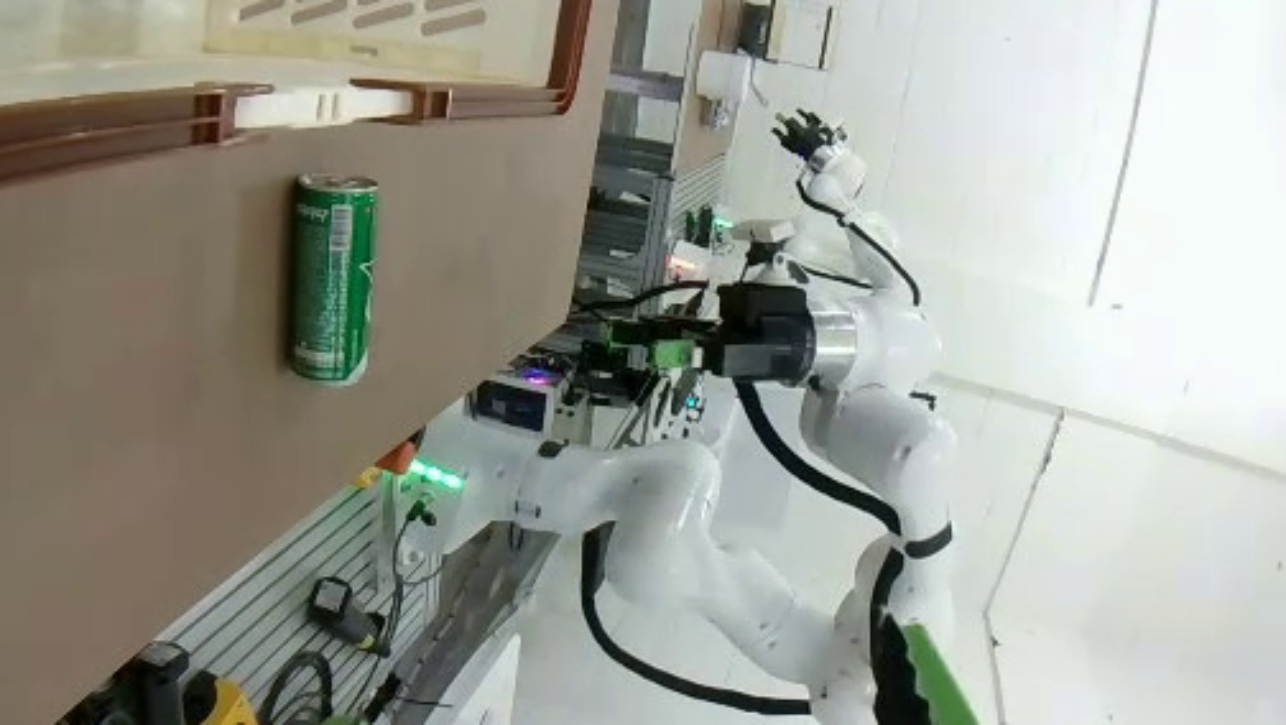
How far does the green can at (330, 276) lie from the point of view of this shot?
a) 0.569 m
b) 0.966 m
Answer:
a)
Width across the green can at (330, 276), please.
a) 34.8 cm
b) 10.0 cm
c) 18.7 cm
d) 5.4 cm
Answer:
d)
